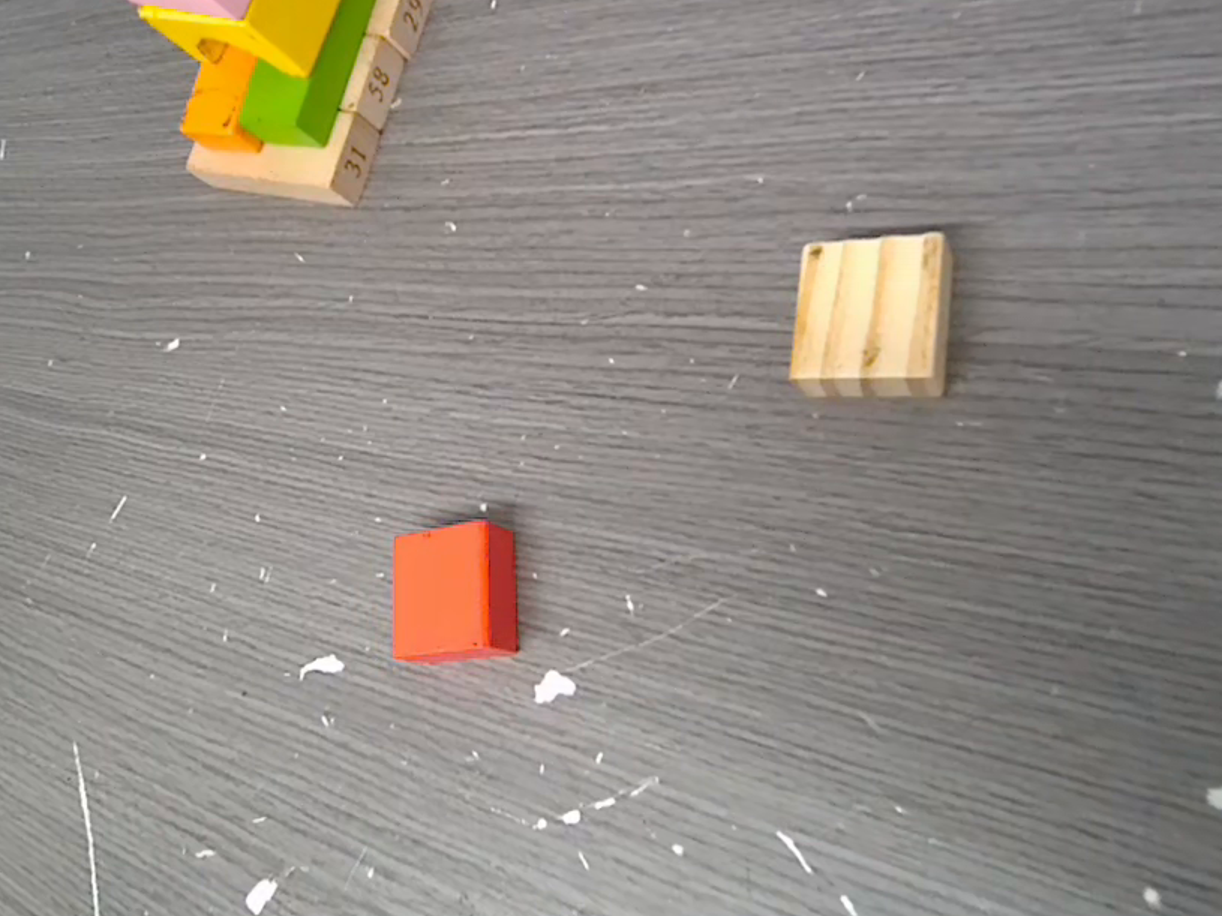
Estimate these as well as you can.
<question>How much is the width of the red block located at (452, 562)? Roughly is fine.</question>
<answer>3cm.</answer>
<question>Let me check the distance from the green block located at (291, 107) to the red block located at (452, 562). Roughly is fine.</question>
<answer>14cm.</answer>
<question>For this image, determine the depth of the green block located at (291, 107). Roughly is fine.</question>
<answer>31cm.</answer>
